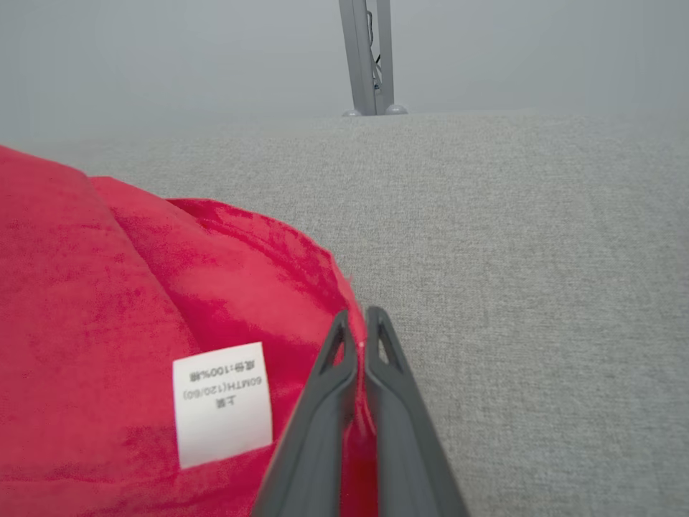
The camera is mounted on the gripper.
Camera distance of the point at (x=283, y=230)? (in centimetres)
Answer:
16.5 centimeters
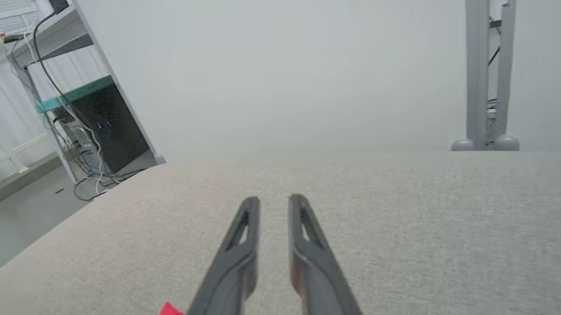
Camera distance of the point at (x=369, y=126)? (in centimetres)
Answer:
70.1 centimeters
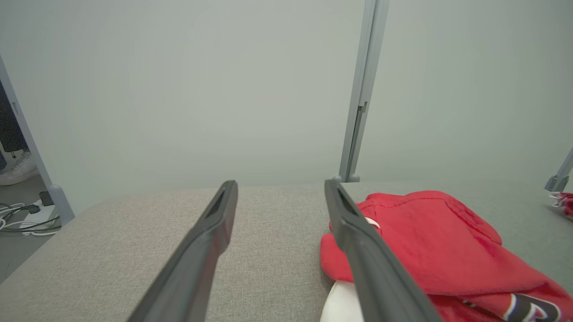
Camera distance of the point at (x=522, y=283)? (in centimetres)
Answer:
17.3 centimeters
